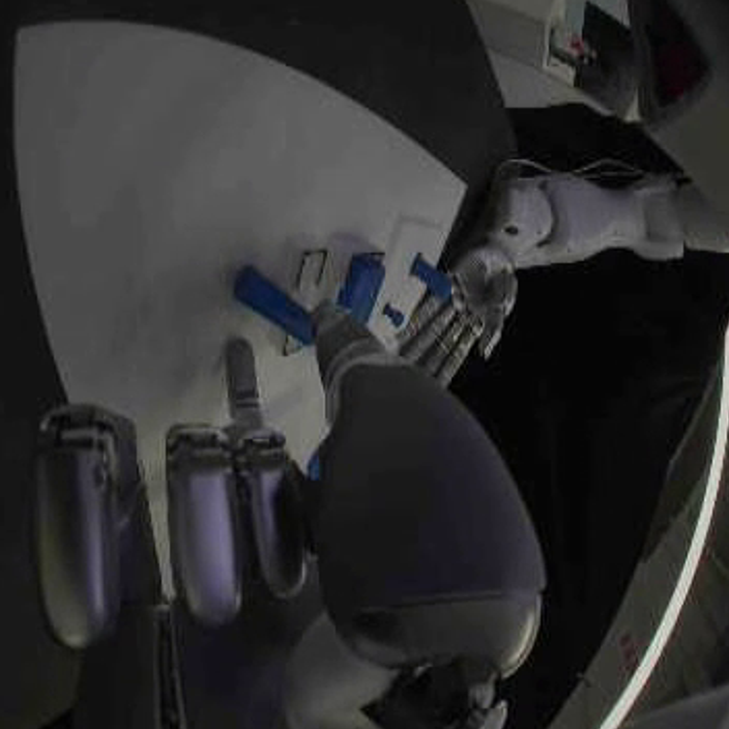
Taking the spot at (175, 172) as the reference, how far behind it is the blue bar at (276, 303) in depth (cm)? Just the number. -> 6.2
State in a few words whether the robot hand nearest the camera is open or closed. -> It looks open
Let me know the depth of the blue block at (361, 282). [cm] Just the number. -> 18.5
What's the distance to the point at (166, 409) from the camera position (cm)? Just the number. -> 13.5
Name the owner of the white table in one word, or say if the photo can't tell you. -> Unknown
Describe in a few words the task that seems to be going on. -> Handling blue parts on a table
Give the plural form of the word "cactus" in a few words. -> Cacti or cactuses
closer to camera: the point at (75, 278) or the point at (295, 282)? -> point at (75, 278)
